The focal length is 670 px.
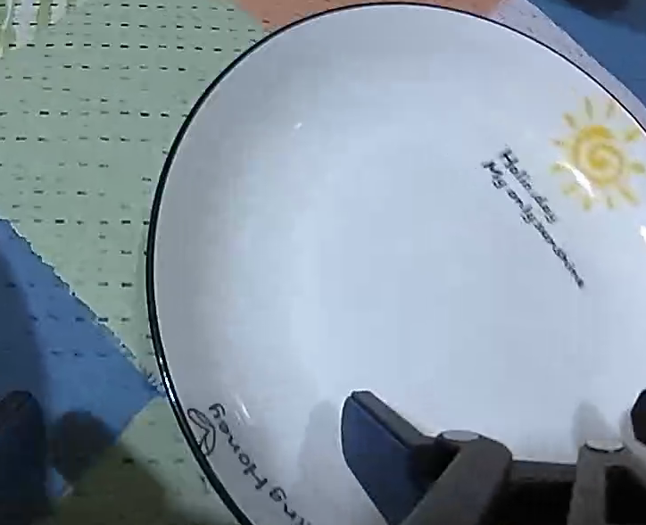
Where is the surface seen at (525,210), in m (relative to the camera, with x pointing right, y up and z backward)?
(0.074, 0.018, -0.234)

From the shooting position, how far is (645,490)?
0.086 metres

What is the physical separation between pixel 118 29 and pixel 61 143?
5.3cm

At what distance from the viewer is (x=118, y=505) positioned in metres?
0.164

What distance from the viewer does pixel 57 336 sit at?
17.6 cm

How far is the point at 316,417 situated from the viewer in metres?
0.184

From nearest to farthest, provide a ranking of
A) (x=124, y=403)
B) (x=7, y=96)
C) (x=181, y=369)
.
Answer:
(x=181, y=369), (x=124, y=403), (x=7, y=96)

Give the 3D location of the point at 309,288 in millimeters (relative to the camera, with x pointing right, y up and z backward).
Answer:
(-4, -8, -198)

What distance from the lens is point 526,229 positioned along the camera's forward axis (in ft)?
0.757

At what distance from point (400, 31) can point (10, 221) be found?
144 mm

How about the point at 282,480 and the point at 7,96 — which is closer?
the point at 282,480

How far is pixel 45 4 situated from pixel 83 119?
2.21 inches

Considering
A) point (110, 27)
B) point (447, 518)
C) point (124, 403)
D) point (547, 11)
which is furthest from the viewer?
point (547, 11)

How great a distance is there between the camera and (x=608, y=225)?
23.9 centimetres

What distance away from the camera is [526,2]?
298mm

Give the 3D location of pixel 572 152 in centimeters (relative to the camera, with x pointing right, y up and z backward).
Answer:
(9.8, 4.1, -24.3)

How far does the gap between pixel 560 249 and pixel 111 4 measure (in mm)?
188

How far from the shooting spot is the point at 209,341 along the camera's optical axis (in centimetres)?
16.8

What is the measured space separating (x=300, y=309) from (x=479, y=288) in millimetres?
63

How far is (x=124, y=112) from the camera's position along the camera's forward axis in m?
0.211

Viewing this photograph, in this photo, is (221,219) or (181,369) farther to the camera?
(221,219)

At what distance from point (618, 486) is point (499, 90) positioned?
0.174 m

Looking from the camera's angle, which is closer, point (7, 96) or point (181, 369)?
point (181, 369)
